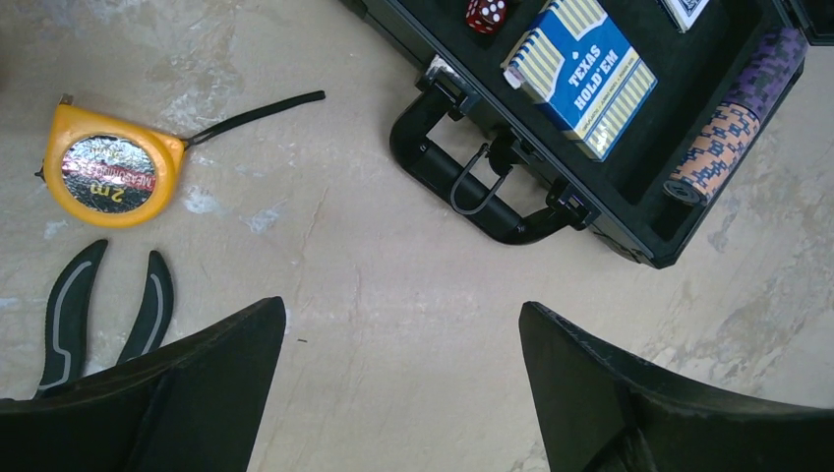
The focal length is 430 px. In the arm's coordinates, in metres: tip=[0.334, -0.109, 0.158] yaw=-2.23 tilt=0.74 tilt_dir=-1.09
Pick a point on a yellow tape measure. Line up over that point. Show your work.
Yellow tape measure: pixel (111, 161)
Spot straight below the gripper: (332, 236)
Gap right in the picture ≈ -0.116 m
Gap up in the picture ≈ 0.050 m
Picture right, in the arm's axes = (cos(yaw), sin(yaw)) = (cos(-2.23), sin(-2.23)) = (-0.612, -0.790)
Picture up, in the arm's axes = (-sin(yaw), cos(yaw)) = (0.790, -0.612)
Move = gap right × picture right + gap up × picture up = -0.116 × (-0.612, -0.790) + 0.050 × (0.790, -0.612) = (0.110, 0.061) m
New position = tip + move = (0.334, -0.109) + (0.110, 0.061) = (0.444, -0.048) m
Distance to move = √(0.110² + 0.061²) = 0.126 m
Lined up to begin with (within 0.02 m)? 0.126 ≥ 0.02, so no
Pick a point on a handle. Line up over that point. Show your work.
Handle: pixel (424, 159)
Spot straight below the gripper: (332, 236)
Gap right in the picture ≈ 0.056 m
Gap up in the picture ≈ 0.051 m
Picture right, in the arm's axes = (cos(yaw), sin(yaw)) = (cos(-2.23), sin(-2.23)) = (-0.612, -0.790)
Picture up, in the arm's axes = (-sin(yaw), cos(yaw)) = (0.790, -0.612)
Move = gap right × picture right + gap up × picture up = 0.056 × (-0.612, -0.790) + 0.051 × (0.790, -0.612) = (0.006, -0.075) m
New position = tip + move = (0.334, -0.109) + (0.006, -0.075) = (0.340, -0.184) m
Distance to move = √(0.006² + (-0.075)²) = 0.075 m
Lined up to begin with (within 0.02 m)? 0.075 ≥ 0.02, so no
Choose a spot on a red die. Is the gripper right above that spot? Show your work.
Red die: pixel (491, 20)
Spot straight below the gripper: (332, 236)
Gap right in the picture ≈ 0.084 m
Gap up in the picture ≈ 0.130 m
Picture right, in the arm's axes = (cos(yaw), sin(yaw)) = (cos(-2.23), sin(-2.23)) = (-0.612, -0.790)
Picture up, in the arm's axes = (-sin(yaw), cos(yaw)) = (0.790, -0.612)
Move = gap right × picture right + gap up × picture up = 0.084 × (-0.612, -0.790) + 0.130 × (0.790, -0.612) = (0.051, -0.146) m
New position = tip + move = (0.334, -0.109) + (0.051, -0.146) = (0.385, -0.255) m
Distance to move = √(0.051² + (-0.146)²) = 0.155 m
Lined up (within 0.02 m)? 0.155 ≥ 0.02, so no
